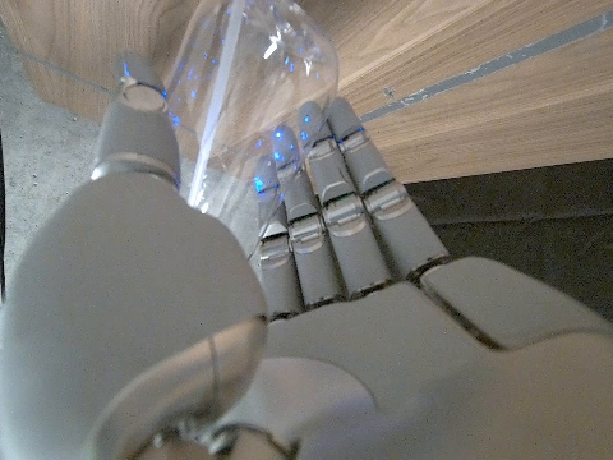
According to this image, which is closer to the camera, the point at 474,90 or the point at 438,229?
the point at 474,90

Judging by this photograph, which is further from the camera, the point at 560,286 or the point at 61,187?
the point at 61,187

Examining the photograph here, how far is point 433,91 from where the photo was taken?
37.1 centimetres

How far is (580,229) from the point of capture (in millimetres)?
448

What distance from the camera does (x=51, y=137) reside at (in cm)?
65.0

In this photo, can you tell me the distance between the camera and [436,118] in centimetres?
42.4

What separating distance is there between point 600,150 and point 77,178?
101.2 cm

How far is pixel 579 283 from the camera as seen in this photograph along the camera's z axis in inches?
17.16

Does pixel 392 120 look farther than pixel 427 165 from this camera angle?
No

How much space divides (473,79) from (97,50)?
1.691ft

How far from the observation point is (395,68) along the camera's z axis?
13.61 inches

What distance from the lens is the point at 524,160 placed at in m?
0.489

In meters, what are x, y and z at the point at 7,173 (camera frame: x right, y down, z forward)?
(-0.691, -0.121, 0.600)

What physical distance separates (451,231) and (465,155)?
0.148m

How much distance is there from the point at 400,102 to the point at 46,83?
69.2 cm

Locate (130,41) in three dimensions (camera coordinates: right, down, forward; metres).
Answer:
(-0.242, -0.237, 0.376)

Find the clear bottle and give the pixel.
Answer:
(252, 77)

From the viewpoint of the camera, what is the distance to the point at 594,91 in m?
0.329
